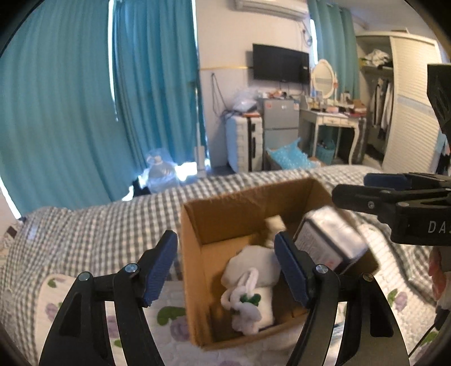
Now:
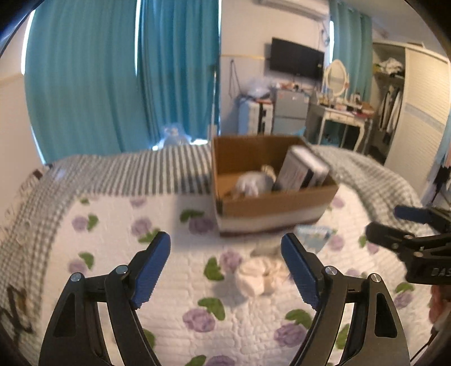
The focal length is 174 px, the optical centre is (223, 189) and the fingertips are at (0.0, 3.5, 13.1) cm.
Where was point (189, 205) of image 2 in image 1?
[167, 303]
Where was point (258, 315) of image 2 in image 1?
out of view
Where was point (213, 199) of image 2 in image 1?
[194, 292]
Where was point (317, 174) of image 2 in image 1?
[354, 260]
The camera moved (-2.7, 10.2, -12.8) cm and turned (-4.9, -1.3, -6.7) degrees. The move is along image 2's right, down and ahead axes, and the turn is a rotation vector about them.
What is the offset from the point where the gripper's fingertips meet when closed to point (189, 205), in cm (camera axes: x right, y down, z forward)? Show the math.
Match in image 1: (167, 303)
Lens distortion: too large to triangulate
Depth by eye ≈ 35.7 cm
Right of the camera ≈ -7.0 cm
Down from the camera ≈ 3.5 cm
Offset = (right, down, depth) - fingertips = (-7.0, 3.5, 35.7) - (0.0, 3.5, 13.1) = (-7.0, 0.0, 22.6) cm
Between the fingers? no
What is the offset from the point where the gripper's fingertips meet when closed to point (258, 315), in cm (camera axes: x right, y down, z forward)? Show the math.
Match in image 1: out of view, so can't triangulate
Depth by eye ≈ 20.2 cm
Right of the camera ≈ 5.0 cm
Down from the camera ≈ 18.5 cm
Offset = (right, down, depth) - fingertips = (5.0, 18.5, 20.2) - (0.0, 3.5, 13.1) = (5.0, 15.0, 7.1) cm
Between the fingers? no
